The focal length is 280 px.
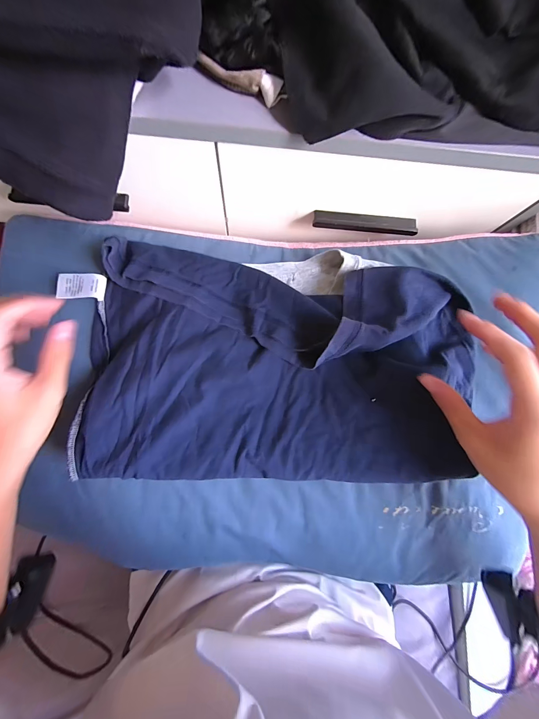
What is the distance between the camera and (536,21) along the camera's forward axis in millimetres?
241

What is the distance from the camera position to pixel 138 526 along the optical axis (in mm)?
306

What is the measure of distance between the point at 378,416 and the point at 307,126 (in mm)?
289

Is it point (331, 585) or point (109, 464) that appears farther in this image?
point (331, 585)

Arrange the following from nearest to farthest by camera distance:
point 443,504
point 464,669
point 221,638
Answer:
point 221,638 → point 443,504 → point 464,669

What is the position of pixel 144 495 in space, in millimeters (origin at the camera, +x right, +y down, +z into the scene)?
(-136, 147, 303)

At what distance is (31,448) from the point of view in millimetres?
238

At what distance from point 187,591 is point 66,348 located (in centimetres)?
32.0

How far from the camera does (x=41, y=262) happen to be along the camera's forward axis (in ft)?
1.193

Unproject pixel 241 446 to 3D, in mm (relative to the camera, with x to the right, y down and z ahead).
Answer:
(-30, 93, 299)

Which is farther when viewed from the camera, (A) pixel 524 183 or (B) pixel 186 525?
(A) pixel 524 183

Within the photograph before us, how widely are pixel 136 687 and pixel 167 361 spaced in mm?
317

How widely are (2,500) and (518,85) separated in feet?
1.903

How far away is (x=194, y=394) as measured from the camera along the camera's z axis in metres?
0.297

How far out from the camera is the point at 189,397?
0.296m

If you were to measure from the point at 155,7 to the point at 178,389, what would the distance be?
0.278 meters

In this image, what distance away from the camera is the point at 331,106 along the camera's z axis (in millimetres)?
239

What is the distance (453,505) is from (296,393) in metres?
0.214

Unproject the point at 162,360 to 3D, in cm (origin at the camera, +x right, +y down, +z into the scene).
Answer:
(-11.2, 0.1, 29.2)

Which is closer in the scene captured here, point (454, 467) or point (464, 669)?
point (454, 467)

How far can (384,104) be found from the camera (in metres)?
0.230

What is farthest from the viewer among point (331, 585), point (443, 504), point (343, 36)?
point (331, 585)

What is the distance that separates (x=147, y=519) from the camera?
30.5 cm
